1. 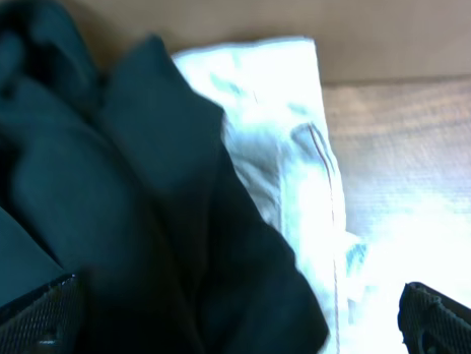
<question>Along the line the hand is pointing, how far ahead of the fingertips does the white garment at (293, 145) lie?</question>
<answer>roughly 10.7 centimetres</answer>
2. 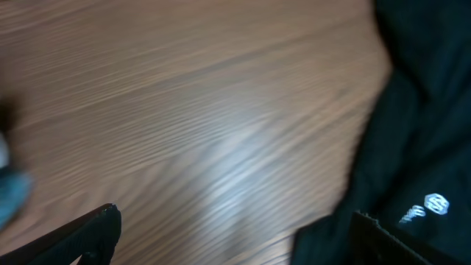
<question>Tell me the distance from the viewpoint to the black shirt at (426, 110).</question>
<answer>roughly 31.1 centimetres</answer>
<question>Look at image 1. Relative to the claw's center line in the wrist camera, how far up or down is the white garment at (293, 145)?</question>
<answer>up: 0.5 centimetres</answer>
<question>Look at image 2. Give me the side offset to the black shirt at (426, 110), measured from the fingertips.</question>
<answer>right: 25.0 centimetres</answer>
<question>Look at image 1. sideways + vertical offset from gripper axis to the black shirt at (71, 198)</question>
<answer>left: 7.5 centimetres and up: 0.0 centimetres</answer>
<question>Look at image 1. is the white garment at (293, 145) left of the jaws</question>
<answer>no</answer>
